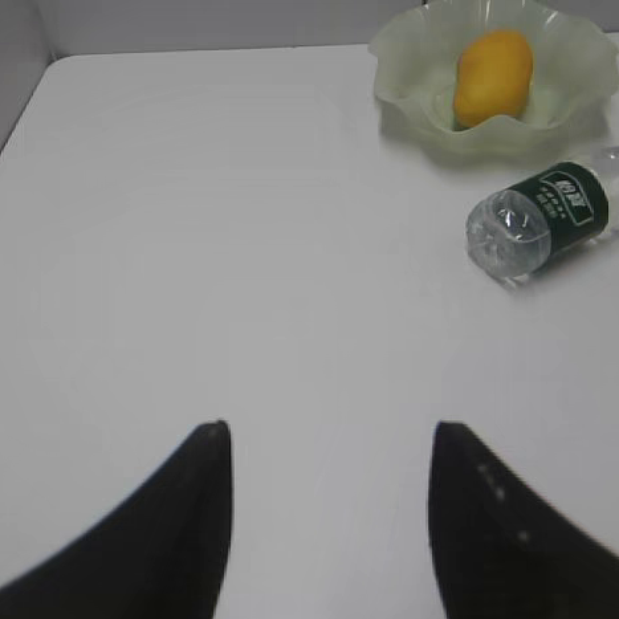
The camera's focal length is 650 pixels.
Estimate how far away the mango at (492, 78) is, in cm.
52.5
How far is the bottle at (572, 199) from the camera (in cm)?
43.1
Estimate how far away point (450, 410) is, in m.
0.388
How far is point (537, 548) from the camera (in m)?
0.077
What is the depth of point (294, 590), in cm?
32.5
